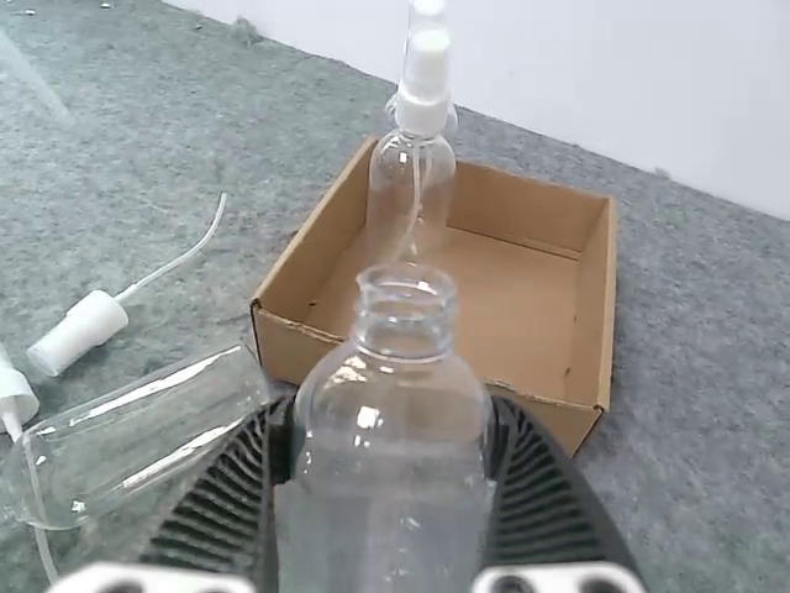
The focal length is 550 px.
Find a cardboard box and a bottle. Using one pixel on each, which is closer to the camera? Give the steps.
Cardboard box: pixel (527, 256), depth ≈ 35.5 cm
Bottle: pixel (388, 494), depth ≈ 11.1 cm
Compare the depths: 11.1 < 35.5
Closer: bottle
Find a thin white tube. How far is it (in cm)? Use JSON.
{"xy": [190, 253], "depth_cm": 32.6}
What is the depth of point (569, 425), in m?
0.24
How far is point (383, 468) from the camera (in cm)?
11.0
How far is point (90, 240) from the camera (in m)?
0.33
